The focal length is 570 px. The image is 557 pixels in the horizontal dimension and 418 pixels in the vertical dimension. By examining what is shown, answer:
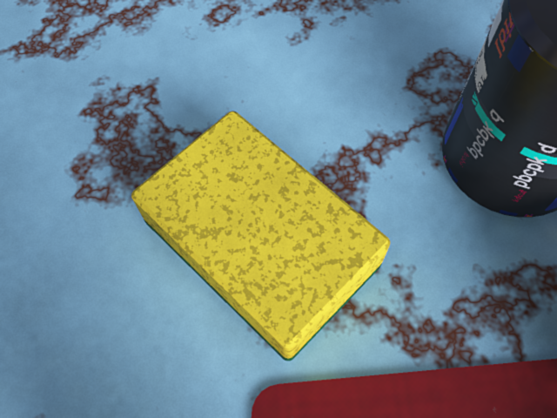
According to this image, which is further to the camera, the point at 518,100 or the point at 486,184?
the point at 486,184

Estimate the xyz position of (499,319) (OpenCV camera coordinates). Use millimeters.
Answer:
(104, 52, 266)

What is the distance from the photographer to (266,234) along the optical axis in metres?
0.25

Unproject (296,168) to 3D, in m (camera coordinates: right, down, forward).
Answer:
(0.008, -0.019, 0.267)

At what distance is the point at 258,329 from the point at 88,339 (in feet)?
0.27

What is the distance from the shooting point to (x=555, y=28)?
20.0 cm

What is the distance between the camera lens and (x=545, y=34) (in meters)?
0.20

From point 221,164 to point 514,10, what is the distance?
0.14 m

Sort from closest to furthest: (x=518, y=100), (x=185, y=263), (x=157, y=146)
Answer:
(x=518, y=100)
(x=185, y=263)
(x=157, y=146)

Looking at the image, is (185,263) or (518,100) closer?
(518,100)

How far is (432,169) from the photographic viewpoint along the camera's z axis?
0.30m

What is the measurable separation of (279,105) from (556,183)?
5.83 inches

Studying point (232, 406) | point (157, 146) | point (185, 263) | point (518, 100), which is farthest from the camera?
point (157, 146)

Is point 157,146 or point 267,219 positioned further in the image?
point 157,146

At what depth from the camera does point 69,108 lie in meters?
0.32

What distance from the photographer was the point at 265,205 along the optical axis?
0.850 feet

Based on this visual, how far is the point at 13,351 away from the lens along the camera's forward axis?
0.26 m

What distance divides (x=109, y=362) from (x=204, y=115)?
0.14 metres

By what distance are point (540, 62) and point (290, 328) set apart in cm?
13.8

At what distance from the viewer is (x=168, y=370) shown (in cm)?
25.8

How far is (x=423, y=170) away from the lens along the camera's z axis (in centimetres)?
30.1

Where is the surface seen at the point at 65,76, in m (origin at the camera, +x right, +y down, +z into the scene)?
(-0.124, -0.078, 0.332)
